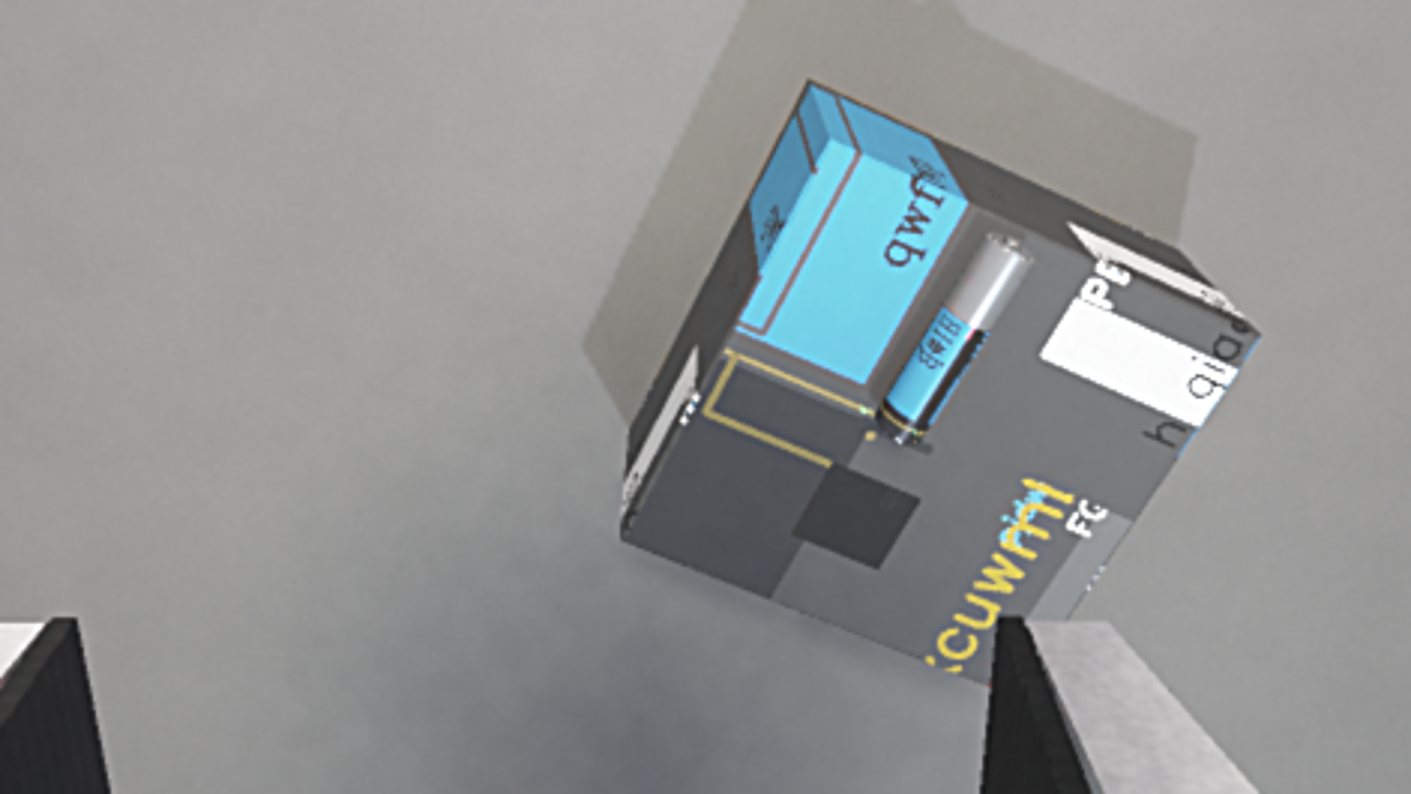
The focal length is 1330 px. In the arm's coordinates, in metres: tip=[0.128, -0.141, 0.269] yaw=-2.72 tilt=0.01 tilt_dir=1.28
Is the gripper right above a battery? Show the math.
Battery: pixel (954, 337)
Spot straight below the gripper: (641, 43)
Gap right in the picture ≈ 0.060 m
Gap up in the picture ≈ -0.044 m
Picture right, in the arm's axes = (cos(yaw), sin(yaw)) = (cos(-2.72), sin(-2.72)) = (-0.912, -0.409)
Picture up, in the arm's axes = (-sin(yaw), cos(yaw)) = (0.409, -0.912)
Move = gap right × picture right + gap up × picture up = 0.060 × (-0.912, -0.409) + (-0.044) × (0.409, -0.912) = (-0.073, 0.016) m
New position = tip + move = (0.128, -0.141) + (-0.073, 0.016) = (0.055, -0.125) m
Distance to move = √((-0.073)² + 0.016²) = 0.075 m
Lined up (within 0.02 m)? 0.075 ≥ 0.02, so no
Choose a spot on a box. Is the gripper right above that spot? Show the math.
Box: pixel (1002, 453)
Spot straight below the gripper: (641, 43)
Gap right in the picture ≈ 0.075 m
Gap up in the picture ≈ -0.075 m
Picture right, in the arm's axes = (cos(yaw), sin(yaw)) = (cos(-2.72), sin(-2.72)) = (-0.912, -0.409)
Picture up, in the arm's axes = (-sin(yaw), cos(yaw)) = (0.409, -0.912)
Move = gap right × picture right + gap up × picture up = 0.075 × (-0.912, -0.409) + (-0.075) × (0.409, -0.912) = (-0.099, 0.038) m
New position = tip + move = (0.128, -0.141) + (-0.099, 0.038) = (0.029, -0.103) m
Distance to move = √((-0.099)² + 0.038²) = 0.106 m
Lined up (within 0.02 m)? 0.106 ≥ 0.02, so no
